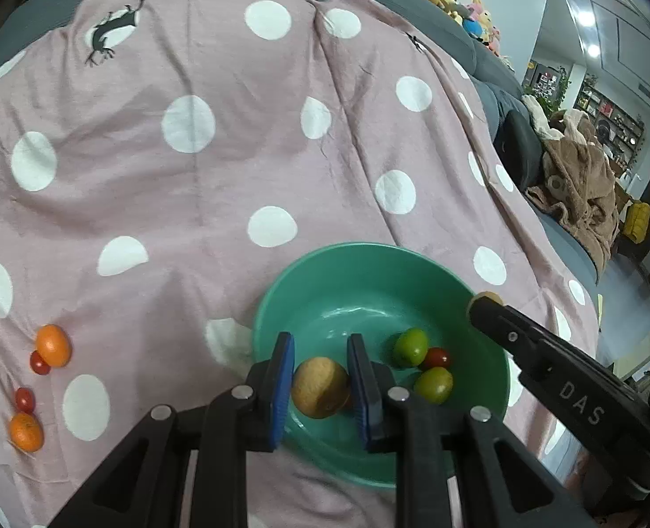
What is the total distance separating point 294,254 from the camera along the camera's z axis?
33.2 centimetres

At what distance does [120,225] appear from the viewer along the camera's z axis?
256mm

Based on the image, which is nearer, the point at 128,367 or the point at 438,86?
the point at 128,367

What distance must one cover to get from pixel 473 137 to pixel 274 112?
0.354 m

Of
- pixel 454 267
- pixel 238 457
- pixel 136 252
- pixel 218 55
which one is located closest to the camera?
pixel 238 457

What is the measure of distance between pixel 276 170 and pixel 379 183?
0.505ft

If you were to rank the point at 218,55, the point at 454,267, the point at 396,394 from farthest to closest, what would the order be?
the point at 454,267
the point at 218,55
the point at 396,394

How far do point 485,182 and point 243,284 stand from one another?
1.428ft

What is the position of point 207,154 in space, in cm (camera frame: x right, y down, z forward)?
(-14.3, -13.4, 29.2)

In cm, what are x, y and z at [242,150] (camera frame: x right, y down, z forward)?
(-10.8, -15.0, 32.4)

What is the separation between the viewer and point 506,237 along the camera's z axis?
15.78 inches

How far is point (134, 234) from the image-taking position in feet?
0.894

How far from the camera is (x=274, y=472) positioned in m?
0.146

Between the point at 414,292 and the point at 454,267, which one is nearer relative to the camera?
the point at 414,292

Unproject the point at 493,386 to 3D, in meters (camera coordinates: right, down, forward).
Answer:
(0.141, 0.100, 0.177)

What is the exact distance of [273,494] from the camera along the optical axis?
136 millimetres

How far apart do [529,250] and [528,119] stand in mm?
948

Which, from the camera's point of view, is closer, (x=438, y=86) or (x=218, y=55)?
(x=218, y=55)

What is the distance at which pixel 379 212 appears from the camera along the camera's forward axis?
397 millimetres

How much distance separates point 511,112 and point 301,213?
0.912 metres

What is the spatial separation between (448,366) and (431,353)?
24mm

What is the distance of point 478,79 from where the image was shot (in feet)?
2.304

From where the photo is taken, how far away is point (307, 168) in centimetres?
39.0
